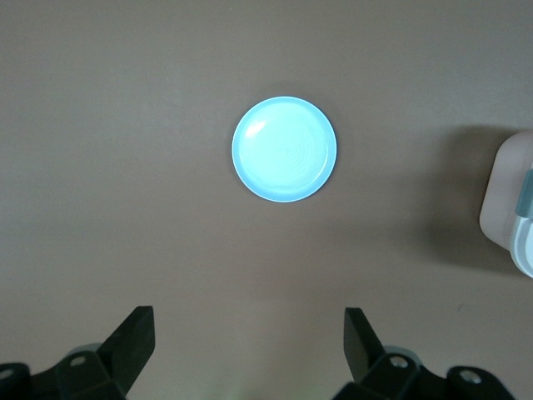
The span of the blue plate near column 284, row 149 from edge to edge is 0.18 meters.
The estimated depth of the blue plate near column 284, row 149 from the camera is 0.59 meters.
